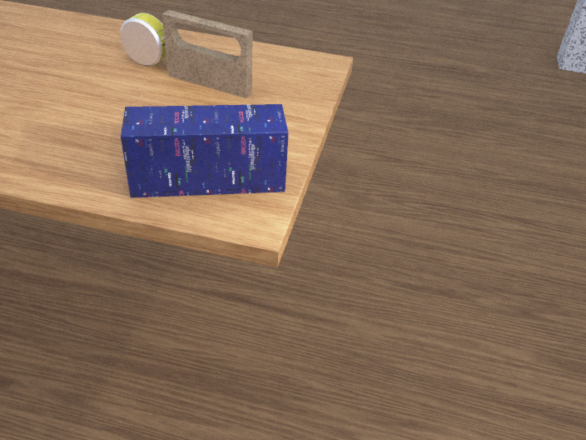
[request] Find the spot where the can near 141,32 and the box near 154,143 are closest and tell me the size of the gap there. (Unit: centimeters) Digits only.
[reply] 28.2
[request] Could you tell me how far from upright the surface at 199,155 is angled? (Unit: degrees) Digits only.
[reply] 0
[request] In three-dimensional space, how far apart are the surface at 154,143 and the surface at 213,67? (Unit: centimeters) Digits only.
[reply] 30.1
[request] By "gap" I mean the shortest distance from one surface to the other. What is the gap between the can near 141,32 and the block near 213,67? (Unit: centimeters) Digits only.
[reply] 1.5
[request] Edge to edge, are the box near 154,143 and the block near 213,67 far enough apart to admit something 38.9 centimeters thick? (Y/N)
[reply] N
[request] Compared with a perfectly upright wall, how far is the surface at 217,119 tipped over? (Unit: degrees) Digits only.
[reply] 90
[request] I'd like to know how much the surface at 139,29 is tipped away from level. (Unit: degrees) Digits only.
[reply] 90
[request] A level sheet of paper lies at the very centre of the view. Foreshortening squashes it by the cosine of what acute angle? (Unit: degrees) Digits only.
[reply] 49
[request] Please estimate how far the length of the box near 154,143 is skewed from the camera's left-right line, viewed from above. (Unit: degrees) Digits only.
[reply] 8
